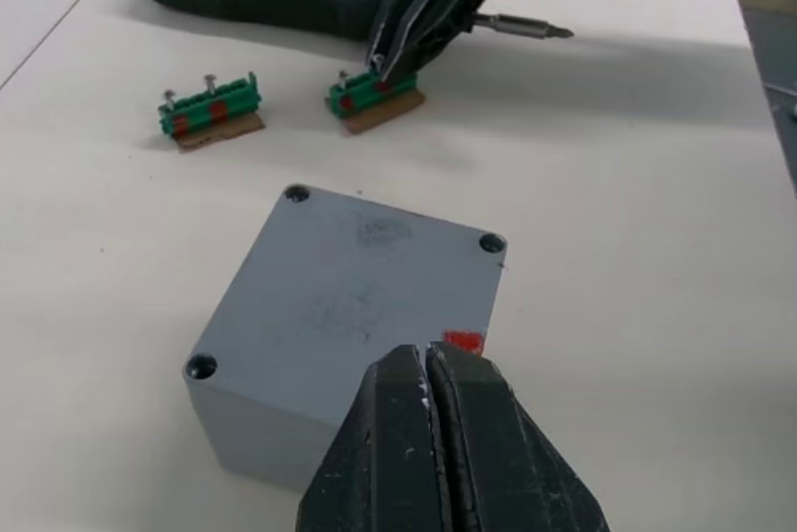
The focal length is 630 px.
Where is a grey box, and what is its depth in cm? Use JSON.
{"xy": [346, 280], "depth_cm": 18.2}
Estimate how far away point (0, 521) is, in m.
0.190
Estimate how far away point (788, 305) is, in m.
0.260
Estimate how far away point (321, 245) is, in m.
0.189
